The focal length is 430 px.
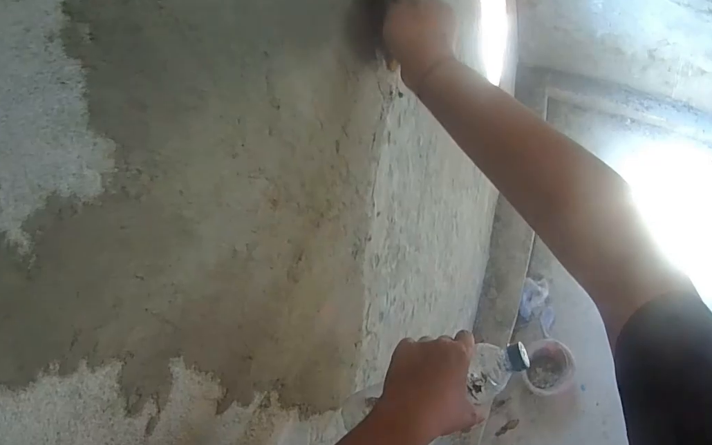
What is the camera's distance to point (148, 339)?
222 mm

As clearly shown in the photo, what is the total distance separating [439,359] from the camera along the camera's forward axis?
37.5 centimetres

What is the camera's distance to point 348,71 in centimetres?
41.1

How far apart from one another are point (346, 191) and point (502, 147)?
0.177 metres

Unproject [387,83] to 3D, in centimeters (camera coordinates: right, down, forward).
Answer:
(3.9, -17.5, 51.5)

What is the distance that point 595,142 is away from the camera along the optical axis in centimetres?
239.5

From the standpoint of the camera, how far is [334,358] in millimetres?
499

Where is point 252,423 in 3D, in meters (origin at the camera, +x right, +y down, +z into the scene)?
(-0.095, 0.179, 0.346)

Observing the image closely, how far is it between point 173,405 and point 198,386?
0.088ft

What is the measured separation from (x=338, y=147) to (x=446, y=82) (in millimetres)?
127

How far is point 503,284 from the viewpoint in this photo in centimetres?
200.9

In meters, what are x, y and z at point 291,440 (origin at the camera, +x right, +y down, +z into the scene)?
(-0.073, 0.241, 0.428)

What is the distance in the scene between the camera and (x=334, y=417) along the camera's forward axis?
529 millimetres

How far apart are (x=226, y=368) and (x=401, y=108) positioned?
0.417 metres

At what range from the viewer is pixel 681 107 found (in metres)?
1.995

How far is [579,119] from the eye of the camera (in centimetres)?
240.2
